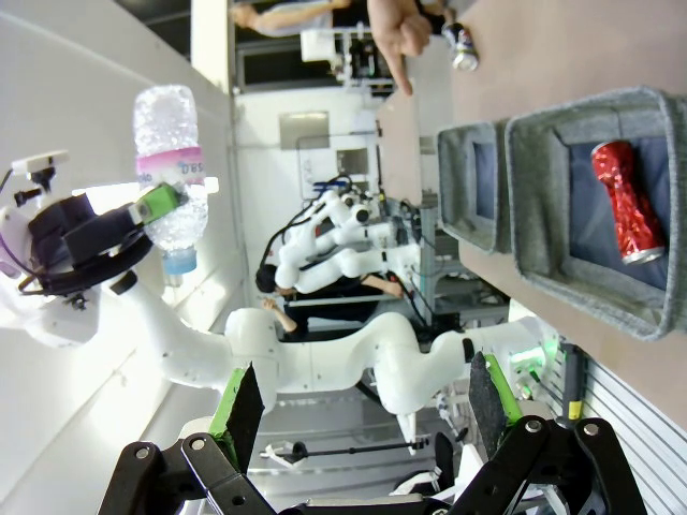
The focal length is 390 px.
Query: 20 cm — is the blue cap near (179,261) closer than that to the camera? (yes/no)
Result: No
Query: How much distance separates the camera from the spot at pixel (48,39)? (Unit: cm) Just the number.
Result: 149.5
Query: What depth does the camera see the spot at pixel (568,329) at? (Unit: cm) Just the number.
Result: 50.6
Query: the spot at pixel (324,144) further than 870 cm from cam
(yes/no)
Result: No
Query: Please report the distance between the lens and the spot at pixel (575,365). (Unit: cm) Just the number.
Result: 64.9
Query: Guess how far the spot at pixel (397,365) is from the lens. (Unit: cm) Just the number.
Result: 77.2
